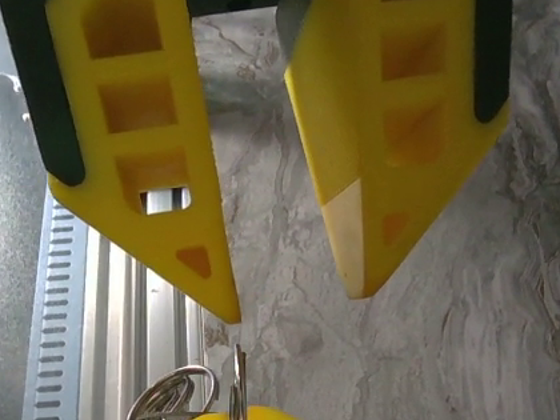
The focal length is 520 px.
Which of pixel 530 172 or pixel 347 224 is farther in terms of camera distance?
pixel 530 172

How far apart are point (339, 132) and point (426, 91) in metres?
0.017

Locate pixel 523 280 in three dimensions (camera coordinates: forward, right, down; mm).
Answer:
(414, 186, 55)

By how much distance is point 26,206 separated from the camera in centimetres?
42.9

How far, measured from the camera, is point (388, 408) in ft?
1.180

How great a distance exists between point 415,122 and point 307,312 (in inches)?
12.31

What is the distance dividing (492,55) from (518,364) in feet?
1.146

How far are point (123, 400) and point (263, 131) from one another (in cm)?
25.9

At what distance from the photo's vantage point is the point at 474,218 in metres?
0.441

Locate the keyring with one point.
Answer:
(164, 402)

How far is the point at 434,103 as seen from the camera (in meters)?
0.089

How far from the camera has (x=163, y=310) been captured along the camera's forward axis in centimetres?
38.8

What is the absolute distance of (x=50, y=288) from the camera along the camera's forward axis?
0.392m

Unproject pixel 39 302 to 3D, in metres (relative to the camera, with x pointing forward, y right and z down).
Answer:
(0.387, -0.188, 0.072)

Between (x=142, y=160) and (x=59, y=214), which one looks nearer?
(x=142, y=160)

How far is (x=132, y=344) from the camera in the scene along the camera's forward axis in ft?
1.225

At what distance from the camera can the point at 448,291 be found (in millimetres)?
407

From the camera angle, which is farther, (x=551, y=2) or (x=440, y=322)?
(x=551, y=2)
